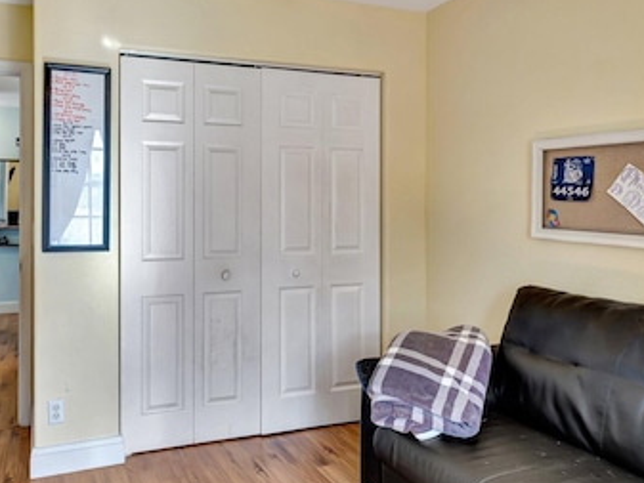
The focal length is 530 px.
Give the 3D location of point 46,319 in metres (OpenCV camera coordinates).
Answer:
(-1.33, 0.38, 2.44)

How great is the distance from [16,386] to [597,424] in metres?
3.56

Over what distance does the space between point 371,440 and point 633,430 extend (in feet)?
3.05

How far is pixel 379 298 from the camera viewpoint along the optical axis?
3329mm

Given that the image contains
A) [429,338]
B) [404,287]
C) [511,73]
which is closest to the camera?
[429,338]

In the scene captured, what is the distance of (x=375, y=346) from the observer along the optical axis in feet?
10.9

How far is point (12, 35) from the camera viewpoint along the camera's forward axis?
2747 millimetres

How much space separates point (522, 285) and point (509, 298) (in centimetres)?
11

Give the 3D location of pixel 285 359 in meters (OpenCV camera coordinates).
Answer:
(-0.23, 0.67, 3.08)

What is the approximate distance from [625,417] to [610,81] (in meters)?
1.32

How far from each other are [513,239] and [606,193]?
54 cm

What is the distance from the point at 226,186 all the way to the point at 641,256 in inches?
74.2

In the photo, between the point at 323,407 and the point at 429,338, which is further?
the point at 323,407

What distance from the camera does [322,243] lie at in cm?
313

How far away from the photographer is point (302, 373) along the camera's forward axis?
123 inches

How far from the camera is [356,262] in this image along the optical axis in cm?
325

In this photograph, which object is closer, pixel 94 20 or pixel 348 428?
pixel 94 20

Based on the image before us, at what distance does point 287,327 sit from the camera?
3.07m

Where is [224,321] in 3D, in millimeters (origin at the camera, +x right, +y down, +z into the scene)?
(-548, 434, 2898)

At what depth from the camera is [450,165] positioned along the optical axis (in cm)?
320

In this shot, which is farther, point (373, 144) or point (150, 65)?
point (373, 144)

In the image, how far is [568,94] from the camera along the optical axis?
2508 mm

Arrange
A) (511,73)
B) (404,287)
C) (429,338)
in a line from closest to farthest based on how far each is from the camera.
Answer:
(429,338) < (511,73) < (404,287)
